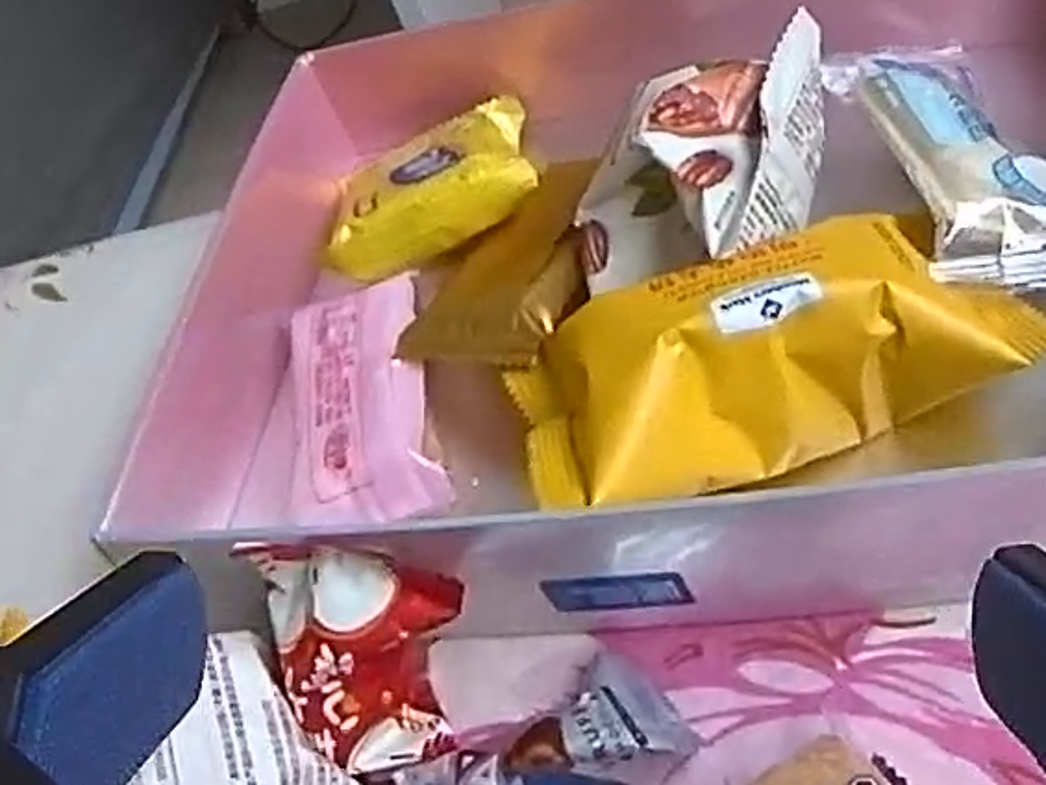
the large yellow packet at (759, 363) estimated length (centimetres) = 10.6
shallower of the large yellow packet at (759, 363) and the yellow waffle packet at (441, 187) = large yellow packet
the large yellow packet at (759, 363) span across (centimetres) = 4.7
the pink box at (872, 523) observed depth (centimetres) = 25.7
